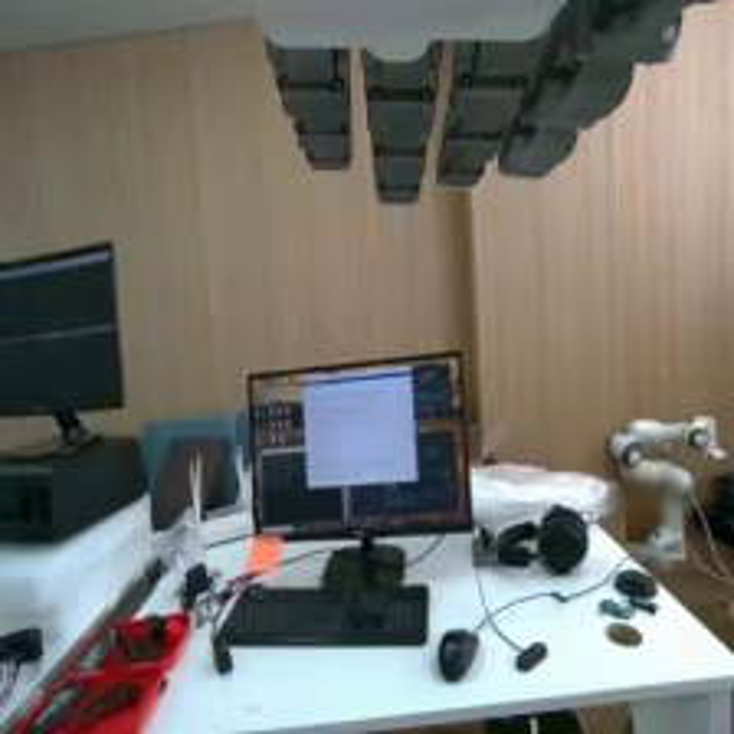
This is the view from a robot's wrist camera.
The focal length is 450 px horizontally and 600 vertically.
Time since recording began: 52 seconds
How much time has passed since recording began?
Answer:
52 seconds have passed since recording began.
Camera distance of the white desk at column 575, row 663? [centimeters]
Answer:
78.2
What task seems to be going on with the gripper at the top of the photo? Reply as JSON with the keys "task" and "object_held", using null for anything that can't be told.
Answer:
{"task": null, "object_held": null}
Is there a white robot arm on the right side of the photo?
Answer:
Yes, a white robot arm stands on the right side.
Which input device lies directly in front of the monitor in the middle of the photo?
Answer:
A black keyboard
